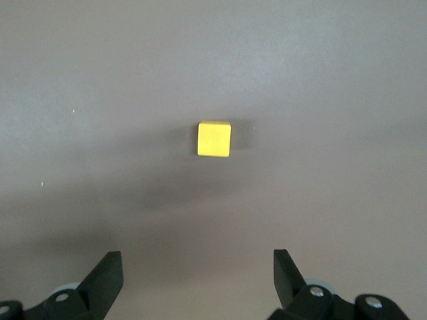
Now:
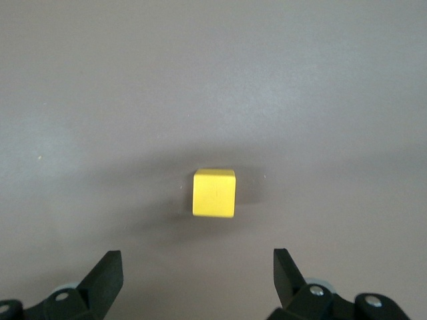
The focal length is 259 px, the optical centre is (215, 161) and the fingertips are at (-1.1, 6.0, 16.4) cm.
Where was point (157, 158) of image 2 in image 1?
[168, 111]
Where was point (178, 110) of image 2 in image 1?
[185, 72]
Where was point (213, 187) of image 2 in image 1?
[213, 133]
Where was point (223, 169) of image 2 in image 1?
[221, 120]
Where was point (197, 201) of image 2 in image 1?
[200, 144]
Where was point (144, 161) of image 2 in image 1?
[158, 114]
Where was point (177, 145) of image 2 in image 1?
[184, 101]
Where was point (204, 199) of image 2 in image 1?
[206, 142]
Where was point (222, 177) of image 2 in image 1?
[220, 125]
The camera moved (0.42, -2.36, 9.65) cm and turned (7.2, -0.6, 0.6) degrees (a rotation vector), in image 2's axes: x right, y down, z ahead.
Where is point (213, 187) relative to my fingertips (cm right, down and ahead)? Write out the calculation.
Same point in image 1: (213, 133)
Lens distortion: small
Corrected for the turn = (213, 133) rotated by (-7.2, 0.6, -0.6) degrees = (216, 166)
Disparity in y = 166 - 187 = -21 px
Pixels from centre = 166 - 161 = 5 px
Depth = (focal length * move down - pixels from centre * move ahead) / disparity = (259 * (-2.36) - 5 * 9.65) / (-21) = (-611.24 - 48.25) / (-21) = -659.49 / (-21) = 31.4 cm
Right of the camera ≈ -0.1 cm
Down from the camera ≈ 3.2 cm
From the fingertips = (right, down, depth) - fingertips = (-0.1, 3.2, 31.4) - (-1.1, 6.0, 16.4) = (1.0, -2.8, 15.0) cm
Between the fingers? no
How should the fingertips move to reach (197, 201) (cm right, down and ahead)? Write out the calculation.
Same point in image 1: (200, 144)
Lens distortion: small
Corrected for the turn = (200, 144) rotated by (-7.2, 0.6, -0.6) degrees = (203, 177)
Disparity in y = 177 - 201 = -24 px
Pixels from centre = 177 - 161 = 16 px
Depth = (focal length * move down - pixels from centre * move ahead) / disparity = (259 * (-2.36) - 16 * 9.65) / (-24) = (-611.24 - 154.4) / (-24) = -765.64 / (-24) = 31.9 cm
Right of the camera = (x - centre x) * depth / focal length = (197 - 215) * 31.9 / 259 = -2.2 cm
Down from the camera = (y - centre y) * depth / focal length = (201 - 161) * 31.9 / 259 = 4.9 cm
From the fingertips = (right, down, depth) - fingertips = (-2.2, 4.9, 31.9) - (-1.1, 6.0, 16.4) = (-1.1, -1.1, 15.5) cm
Between the fingers? no
